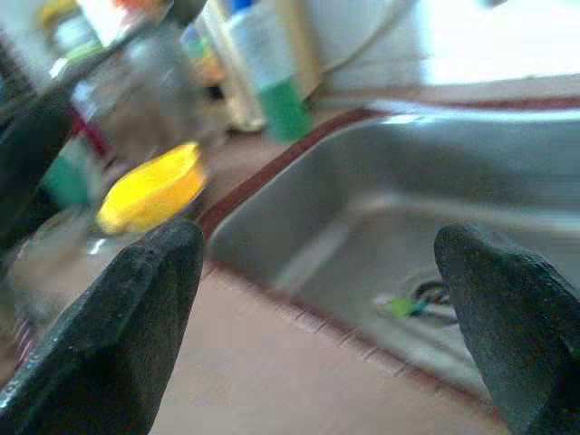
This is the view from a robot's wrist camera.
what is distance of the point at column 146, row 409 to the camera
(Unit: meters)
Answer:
~0.067m.
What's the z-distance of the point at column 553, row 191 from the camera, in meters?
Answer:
~0.400m.
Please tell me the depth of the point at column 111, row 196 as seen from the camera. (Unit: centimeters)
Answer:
~41.8cm.
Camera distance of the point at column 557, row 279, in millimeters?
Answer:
~67mm.
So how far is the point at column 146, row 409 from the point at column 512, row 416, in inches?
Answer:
~2.8in.
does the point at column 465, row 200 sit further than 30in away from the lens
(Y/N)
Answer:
N.
